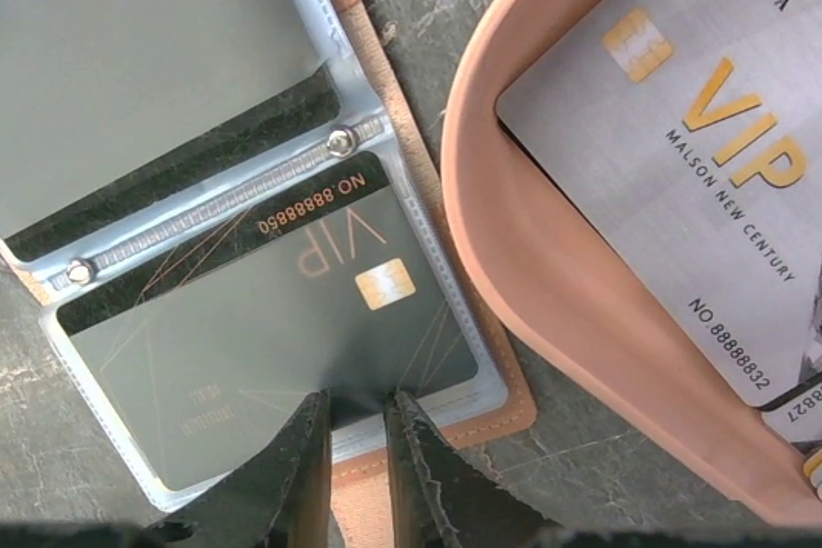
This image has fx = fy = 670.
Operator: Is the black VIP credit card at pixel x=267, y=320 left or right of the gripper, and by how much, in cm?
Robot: Maybe 2.1 centimetres to the left.
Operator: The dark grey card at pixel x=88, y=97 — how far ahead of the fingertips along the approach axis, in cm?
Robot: 4.2 centimetres in the pointing direction.
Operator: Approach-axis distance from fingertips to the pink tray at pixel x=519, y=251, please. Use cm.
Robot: 0.8 centimetres or so.
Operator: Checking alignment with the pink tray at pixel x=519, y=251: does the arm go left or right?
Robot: The pink tray at pixel x=519, y=251? right.
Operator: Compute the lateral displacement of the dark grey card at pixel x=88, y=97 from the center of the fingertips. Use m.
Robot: 0.056 metres to the left.
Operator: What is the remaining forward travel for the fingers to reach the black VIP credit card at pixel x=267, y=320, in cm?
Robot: It's 1.4 centimetres.
